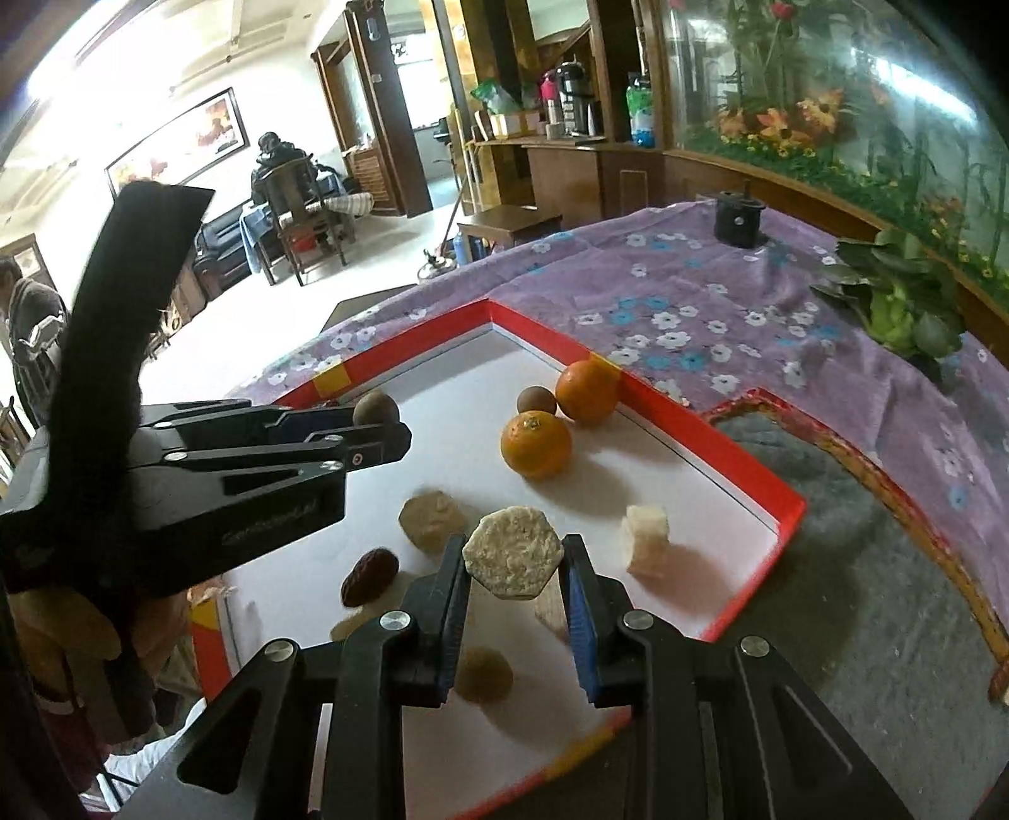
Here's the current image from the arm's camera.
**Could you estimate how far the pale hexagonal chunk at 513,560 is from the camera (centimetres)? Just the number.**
10.2

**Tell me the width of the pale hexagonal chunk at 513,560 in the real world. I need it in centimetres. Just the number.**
2.5

